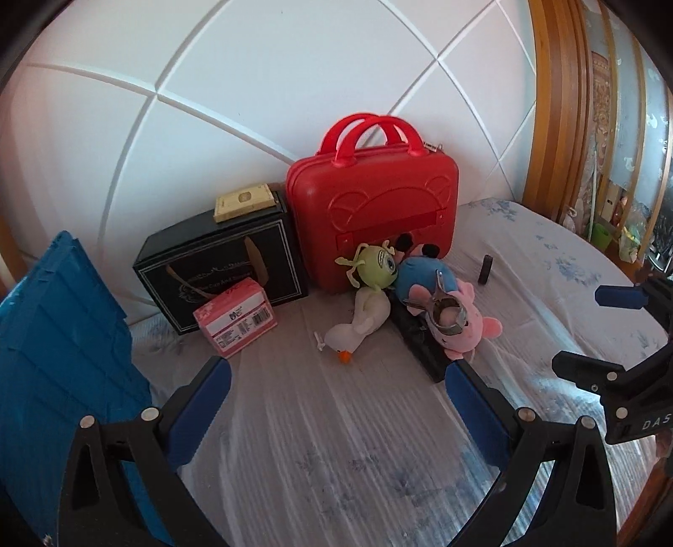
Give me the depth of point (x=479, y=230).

60.1 cm.

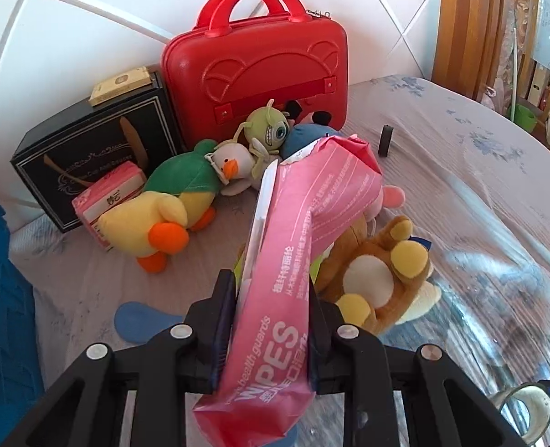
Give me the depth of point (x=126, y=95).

33.6 cm.

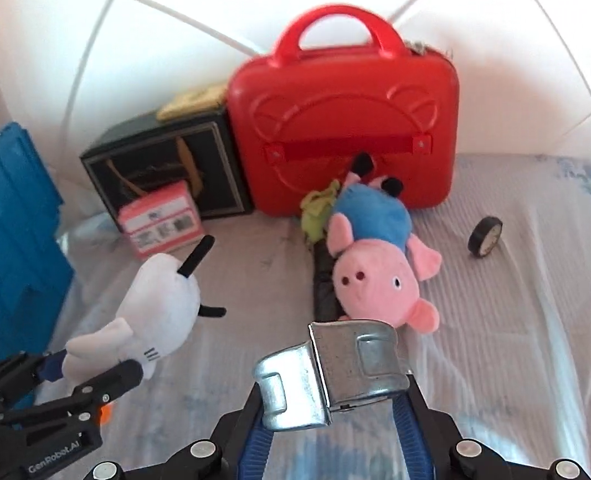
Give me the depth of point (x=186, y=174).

50.4 cm.

